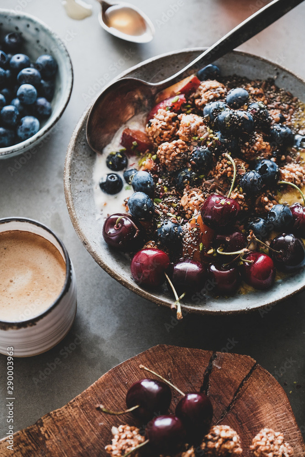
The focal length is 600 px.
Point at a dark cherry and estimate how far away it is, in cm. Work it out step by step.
Location: (195, 414)
Edge pixels: (193, 392), (197, 438)
Apparent span = √((197 − 193)² + (438 − 392)²) = 46 px
True span ≈ 2.3 cm
Distance from the camera = focal length × true span ÷ apparent span = 600 × 2.3 ÷ 46 = 30.0 cm
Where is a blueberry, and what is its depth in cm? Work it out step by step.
Location: (141, 206)
Edge pixels: (132, 194), (151, 220)
Apparent span = √((151 − 132)² + (220 − 194)²) = 32 px
True span ≈ 1.7 cm
Distance from the camera = focal length × true span ÷ apparent span = 600 × 1.7 ÷ 32 = 31.9 cm
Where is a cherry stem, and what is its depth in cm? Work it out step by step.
Location: (162, 378)
Edge pixels: (139, 365), (184, 394)
Apparent span = √((184 − 139)² + (394 − 365)²) = 54 px
True span ≈ 2.8 cm
Distance from the camera = focal length × true span ÷ apparent span = 600 × 2.8 ÷ 54 = 31.1 cm
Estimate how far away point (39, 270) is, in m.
0.34
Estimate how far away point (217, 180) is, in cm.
33.9
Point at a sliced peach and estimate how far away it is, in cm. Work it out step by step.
Location: (179, 88)
Edge pixels: (155, 98), (199, 80)
Apparent span = √((199 − 155)² + (98 − 80)²) = 48 px
True span ≈ 2.9 cm
Distance from the camera = focal length × true span ÷ apparent span = 600 × 2.9 ÷ 48 = 36.2 cm
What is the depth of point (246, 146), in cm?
34.2
